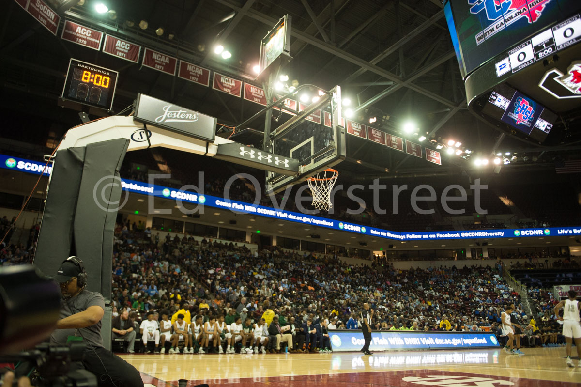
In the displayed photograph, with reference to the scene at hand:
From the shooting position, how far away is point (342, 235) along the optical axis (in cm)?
2800

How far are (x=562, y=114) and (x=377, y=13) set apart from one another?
681 cm

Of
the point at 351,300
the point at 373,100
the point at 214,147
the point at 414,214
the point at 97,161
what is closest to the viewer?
the point at 97,161

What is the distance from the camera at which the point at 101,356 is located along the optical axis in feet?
8.56

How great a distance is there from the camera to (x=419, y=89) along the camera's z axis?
13.8 meters

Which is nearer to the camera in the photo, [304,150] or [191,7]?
[304,150]

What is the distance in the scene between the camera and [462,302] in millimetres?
24391

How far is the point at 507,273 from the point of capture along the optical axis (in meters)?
27.7

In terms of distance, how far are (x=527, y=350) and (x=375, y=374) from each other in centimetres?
1186

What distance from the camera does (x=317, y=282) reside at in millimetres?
21953

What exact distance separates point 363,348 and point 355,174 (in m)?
17.7

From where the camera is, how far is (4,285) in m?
0.85

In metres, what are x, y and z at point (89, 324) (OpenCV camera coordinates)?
(-1.35, 0.88, 2.45)

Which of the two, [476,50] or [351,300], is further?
[351,300]

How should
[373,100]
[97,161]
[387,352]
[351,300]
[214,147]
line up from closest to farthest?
[97,161] < [214,147] < [387,352] < [373,100] < [351,300]

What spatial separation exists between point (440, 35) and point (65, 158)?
499 inches

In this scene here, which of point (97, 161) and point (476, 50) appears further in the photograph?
point (476, 50)

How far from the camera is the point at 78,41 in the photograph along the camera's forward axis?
10.5 m

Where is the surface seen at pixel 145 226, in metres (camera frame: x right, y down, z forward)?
(-8.87, 2.01, 22.22)

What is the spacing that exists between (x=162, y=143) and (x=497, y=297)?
84.1 ft

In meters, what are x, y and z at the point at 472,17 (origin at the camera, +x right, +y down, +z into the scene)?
(3.12, -3.02, 6.24)

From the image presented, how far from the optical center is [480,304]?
23.5 metres

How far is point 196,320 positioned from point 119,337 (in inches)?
83.9
